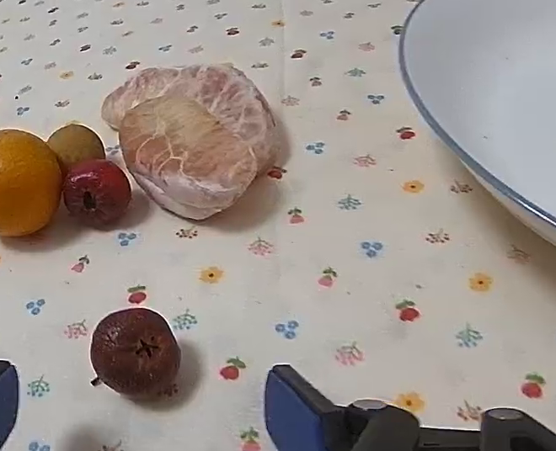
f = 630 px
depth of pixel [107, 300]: 20.9 centimetres.
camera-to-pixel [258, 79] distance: 29.5 centimetres.
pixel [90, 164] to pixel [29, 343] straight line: 7.2 centimetres.
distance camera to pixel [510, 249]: 20.5 centimetres.
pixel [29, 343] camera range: 19.8 centimetres.
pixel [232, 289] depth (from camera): 20.7 centimetres.
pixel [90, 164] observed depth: 22.9 centimetres.
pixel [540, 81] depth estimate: 26.0 centimetres.
